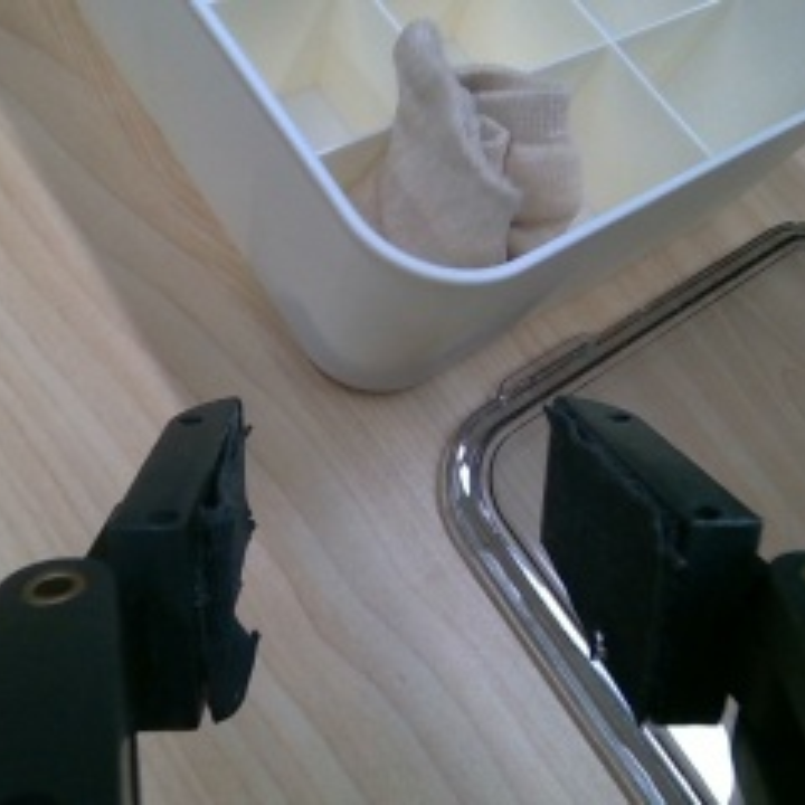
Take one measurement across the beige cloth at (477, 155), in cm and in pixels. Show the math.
Physical size: about 4.9 cm
Opposite edges: (395, 131), (578, 185)
Size in pixels = sqrt((578 - 395)^2 + (185 - 131)^2) = 191 px
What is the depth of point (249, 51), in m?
0.223
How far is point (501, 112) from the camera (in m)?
0.184
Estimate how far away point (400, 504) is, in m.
0.207
